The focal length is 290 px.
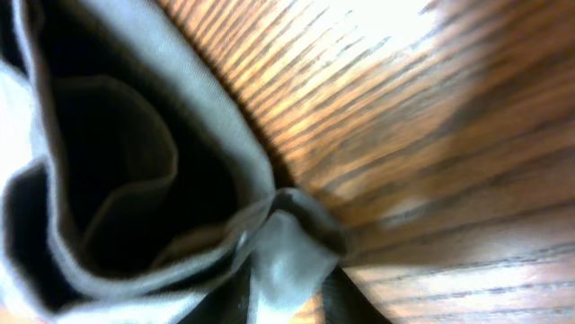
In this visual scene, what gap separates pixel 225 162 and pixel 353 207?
38 millimetres

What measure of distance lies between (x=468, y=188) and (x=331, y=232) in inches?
1.47

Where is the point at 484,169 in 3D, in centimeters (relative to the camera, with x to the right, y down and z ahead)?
(4.2, 0.2, 6.0)

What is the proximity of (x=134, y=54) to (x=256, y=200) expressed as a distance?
2.00 inches

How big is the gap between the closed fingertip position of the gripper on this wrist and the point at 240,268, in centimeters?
2.1

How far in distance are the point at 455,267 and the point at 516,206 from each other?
2.4cm

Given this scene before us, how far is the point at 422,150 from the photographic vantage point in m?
0.064

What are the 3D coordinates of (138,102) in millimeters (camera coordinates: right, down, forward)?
(-40, -16, 79)

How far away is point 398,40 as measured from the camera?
0.181 ft

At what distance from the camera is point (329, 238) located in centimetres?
8.6

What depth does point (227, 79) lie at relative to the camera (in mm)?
77

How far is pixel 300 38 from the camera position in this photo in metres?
0.063

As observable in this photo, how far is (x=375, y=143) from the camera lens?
0.224 feet

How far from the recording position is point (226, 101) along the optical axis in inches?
3.01

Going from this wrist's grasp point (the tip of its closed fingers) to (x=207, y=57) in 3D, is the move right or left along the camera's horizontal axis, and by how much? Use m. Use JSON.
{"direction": "left", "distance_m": 0.020}

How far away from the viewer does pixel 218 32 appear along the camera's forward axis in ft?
0.232

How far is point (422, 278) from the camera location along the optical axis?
0.275 feet

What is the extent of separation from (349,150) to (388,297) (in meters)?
0.055

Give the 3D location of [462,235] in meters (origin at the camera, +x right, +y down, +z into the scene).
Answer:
(0.044, 0.018, 0.071)

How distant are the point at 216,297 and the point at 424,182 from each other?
0.177ft

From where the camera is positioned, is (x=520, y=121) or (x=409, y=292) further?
(x=409, y=292)

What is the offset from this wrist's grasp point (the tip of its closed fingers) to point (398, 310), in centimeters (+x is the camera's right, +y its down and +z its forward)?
(3.8, 1.5, 0.2)

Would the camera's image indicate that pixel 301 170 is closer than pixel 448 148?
No

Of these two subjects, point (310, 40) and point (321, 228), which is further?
point (321, 228)
